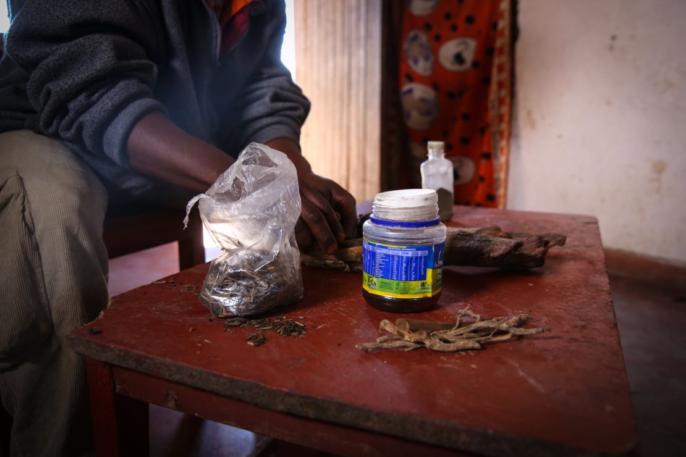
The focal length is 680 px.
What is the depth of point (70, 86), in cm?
80.8
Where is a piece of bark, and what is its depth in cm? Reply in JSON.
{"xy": [457, 249], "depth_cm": 73.7}
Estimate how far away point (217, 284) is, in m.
0.61
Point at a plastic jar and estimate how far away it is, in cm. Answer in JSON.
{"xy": [403, 251], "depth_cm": 59.2}
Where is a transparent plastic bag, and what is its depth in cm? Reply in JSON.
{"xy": [251, 234], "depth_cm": 63.0}
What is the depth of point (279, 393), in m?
0.50
